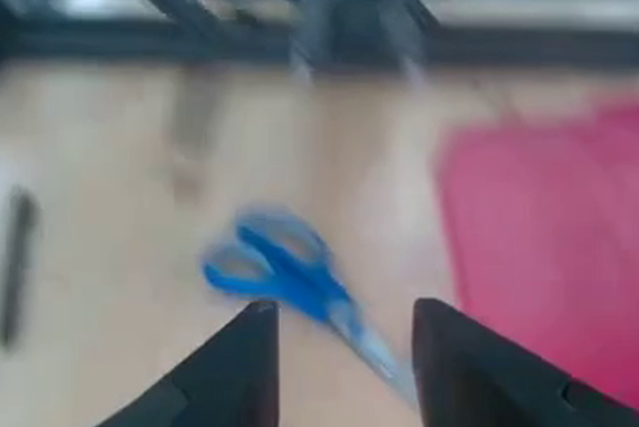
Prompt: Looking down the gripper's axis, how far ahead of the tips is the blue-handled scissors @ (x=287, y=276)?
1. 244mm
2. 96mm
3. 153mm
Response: 1

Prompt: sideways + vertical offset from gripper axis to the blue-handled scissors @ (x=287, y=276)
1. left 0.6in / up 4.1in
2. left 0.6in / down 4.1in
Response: 2

